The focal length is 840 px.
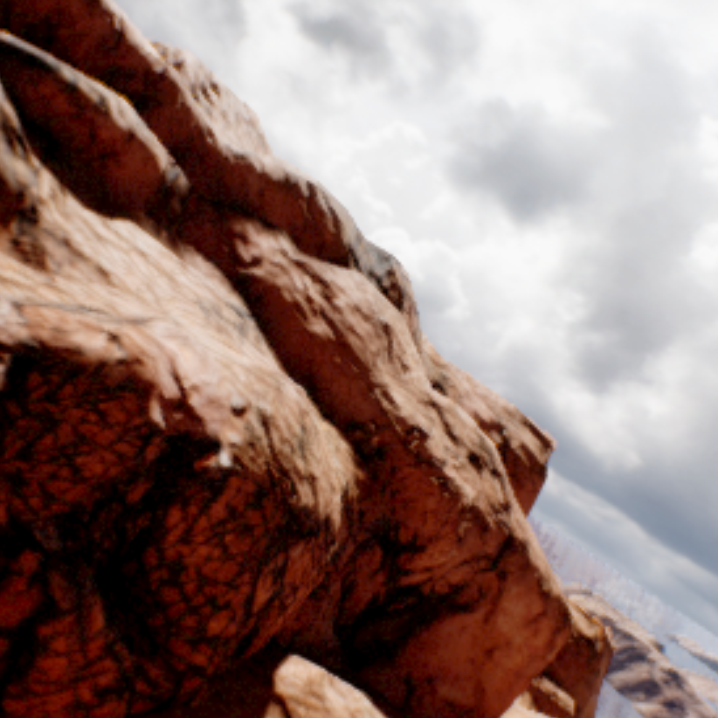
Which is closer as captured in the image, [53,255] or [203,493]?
[203,493]

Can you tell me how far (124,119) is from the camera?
26841mm

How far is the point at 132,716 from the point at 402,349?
19.9 metres

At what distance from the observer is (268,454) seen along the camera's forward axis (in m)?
20.3

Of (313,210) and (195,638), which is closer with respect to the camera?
(195,638)

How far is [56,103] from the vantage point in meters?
24.9

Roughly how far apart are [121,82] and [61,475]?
17513mm

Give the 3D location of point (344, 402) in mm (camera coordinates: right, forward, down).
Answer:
(-617, 31135, 1609)

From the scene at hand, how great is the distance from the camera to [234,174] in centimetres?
3204

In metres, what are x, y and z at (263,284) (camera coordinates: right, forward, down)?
(-3.59, 30.68, -2.74)

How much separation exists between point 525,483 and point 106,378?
30997mm

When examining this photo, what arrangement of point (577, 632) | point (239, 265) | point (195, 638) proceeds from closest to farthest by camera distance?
point (195, 638) → point (239, 265) → point (577, 632)

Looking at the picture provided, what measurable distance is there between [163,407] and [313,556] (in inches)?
282

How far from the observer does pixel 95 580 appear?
54.7 ft

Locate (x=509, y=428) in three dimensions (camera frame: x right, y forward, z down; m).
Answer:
(7.97, 45.37, 3.74)

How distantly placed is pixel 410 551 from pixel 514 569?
276 inches

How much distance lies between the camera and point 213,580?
19176 millimetres

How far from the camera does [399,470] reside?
31.2 m

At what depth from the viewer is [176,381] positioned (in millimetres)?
19028

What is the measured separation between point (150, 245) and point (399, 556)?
14.4 meters

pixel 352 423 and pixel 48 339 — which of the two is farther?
pixel 352 423

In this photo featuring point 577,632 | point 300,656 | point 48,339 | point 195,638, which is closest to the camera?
point 48,339

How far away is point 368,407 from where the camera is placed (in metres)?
31.5
